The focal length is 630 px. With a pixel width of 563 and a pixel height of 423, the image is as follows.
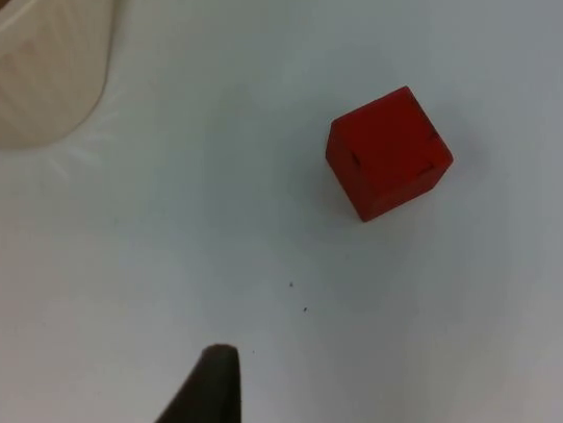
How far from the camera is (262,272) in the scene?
1.235 ft

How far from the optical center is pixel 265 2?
43.5 cm

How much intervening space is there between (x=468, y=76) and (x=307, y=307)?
0.612 feet

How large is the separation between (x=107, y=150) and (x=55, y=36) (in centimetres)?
8.9

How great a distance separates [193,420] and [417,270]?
0.307 meters

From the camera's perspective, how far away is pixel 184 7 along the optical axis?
43.2cm

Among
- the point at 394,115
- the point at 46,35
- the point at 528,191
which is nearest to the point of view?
the point at 46,35

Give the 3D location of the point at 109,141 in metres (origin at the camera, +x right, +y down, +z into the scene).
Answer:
(-0.109, -0.045, 0.401)

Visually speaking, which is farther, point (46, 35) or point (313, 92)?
point (313, 92)

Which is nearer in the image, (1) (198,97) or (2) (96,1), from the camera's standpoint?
(2) (96,1)

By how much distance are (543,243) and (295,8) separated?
0.220 m

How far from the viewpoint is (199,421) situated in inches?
3.39

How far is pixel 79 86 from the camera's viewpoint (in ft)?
1.248

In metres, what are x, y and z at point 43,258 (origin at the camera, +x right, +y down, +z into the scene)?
(-0.142, 0.028, 0.376)

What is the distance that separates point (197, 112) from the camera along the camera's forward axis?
40.8cm

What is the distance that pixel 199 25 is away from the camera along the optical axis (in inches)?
16.85

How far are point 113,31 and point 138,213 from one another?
0.422 feet

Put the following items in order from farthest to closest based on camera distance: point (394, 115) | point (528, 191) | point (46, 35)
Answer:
point (528, 191) > point (394, 115) > point (46, 35)

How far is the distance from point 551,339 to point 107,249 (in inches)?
10.36

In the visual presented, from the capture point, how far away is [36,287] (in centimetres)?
37.1

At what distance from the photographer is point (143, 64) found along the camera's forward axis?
41.8 cm

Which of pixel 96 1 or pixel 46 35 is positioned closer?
pixel 46 35

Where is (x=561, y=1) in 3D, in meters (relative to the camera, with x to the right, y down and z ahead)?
(0.190, -0.143, 0.441)
